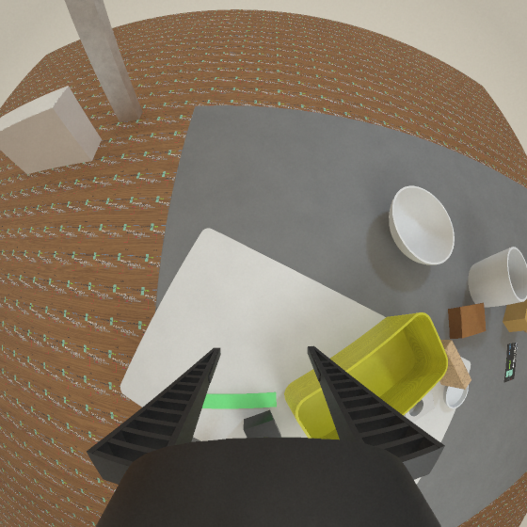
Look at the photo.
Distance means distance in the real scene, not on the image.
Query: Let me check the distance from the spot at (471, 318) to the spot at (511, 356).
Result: About 23.9 centimeters.
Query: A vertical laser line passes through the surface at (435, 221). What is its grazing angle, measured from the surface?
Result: About 32 degrees.
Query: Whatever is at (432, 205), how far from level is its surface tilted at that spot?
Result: About 70 degrees.
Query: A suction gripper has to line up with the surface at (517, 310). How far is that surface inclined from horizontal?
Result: About 90 degrees.
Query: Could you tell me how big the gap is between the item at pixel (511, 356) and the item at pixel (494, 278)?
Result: About 12.5 centimeters.
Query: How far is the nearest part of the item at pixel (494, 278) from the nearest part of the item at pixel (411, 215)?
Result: About 9.4 centimeters.
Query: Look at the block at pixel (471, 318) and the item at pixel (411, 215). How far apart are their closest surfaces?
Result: About 8.4 centimeters.
